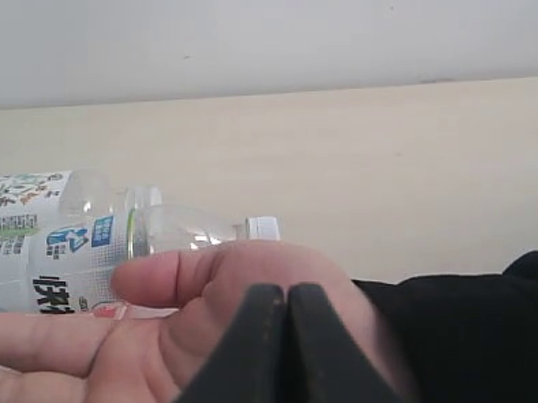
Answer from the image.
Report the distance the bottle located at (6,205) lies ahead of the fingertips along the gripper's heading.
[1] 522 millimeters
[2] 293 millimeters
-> 2
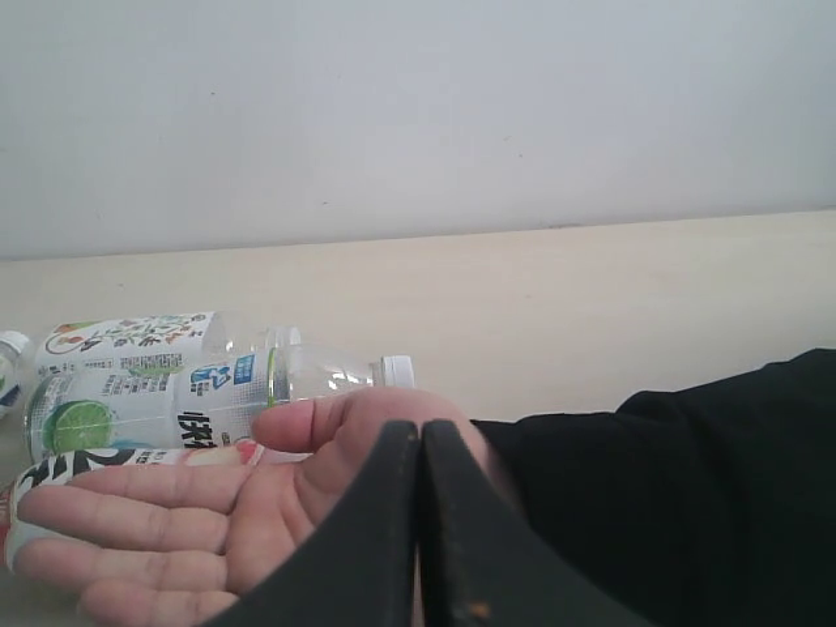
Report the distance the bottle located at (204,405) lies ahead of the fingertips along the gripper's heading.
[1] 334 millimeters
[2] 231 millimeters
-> 2
